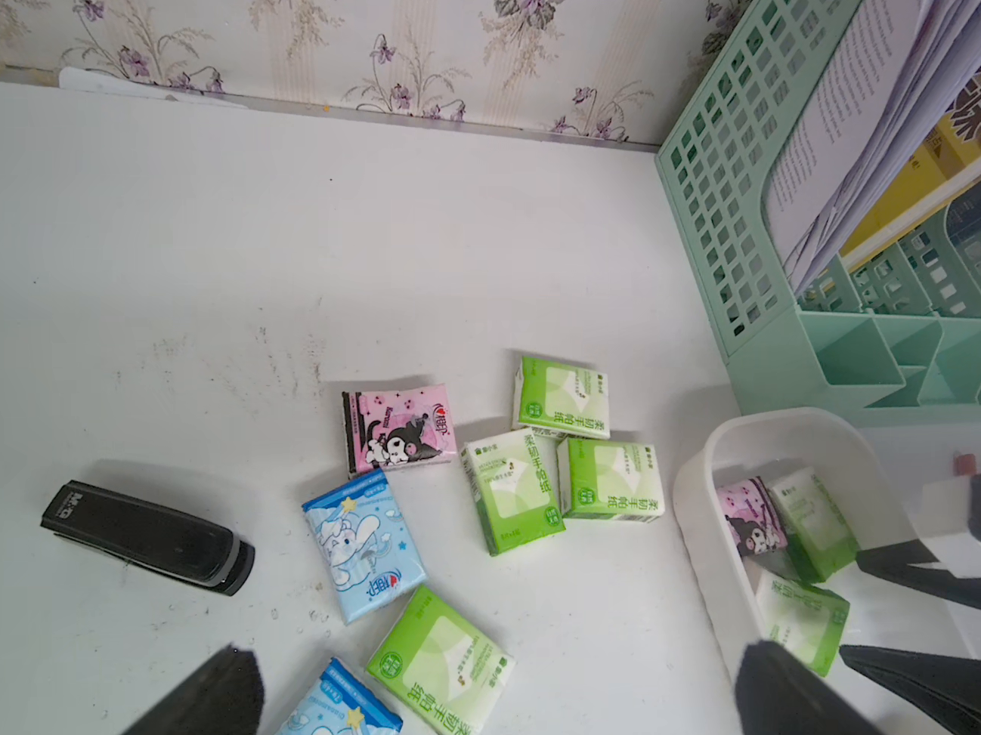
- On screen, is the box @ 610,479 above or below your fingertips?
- Above.
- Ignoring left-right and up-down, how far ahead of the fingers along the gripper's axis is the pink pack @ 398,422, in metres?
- 0.238 m.
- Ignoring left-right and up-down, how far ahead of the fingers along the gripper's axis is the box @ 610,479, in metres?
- 0.239 m.
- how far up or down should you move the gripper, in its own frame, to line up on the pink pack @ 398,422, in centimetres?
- Down: 9.5 cm.
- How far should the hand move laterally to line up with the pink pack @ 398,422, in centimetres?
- Left: 7.1 cm.
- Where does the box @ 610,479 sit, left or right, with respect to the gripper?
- Right.
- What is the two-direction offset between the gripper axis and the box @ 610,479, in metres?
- Right: 0.079 m, down: 0.141 m.
